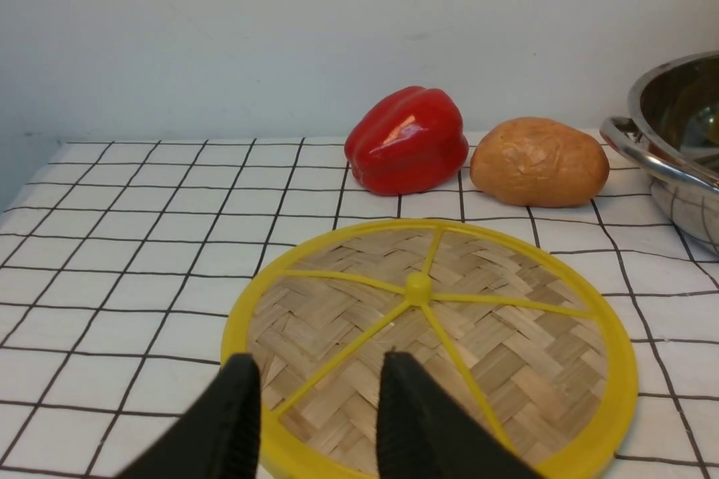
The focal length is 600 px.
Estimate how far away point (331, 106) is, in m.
0.558
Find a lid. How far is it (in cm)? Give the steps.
Pixel: (478, 332)
Edge pixels: (220, 348), (633, 348)
Size in the image = 633 - 220 = 413 px
Physical size ≈ 22.2 cm
Distance from the camera = focal length × physical size / size in the image = 600 × 22.2 / 413 = 32.3 cm
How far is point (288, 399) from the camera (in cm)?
30.3
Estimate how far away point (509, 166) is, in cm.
43.6
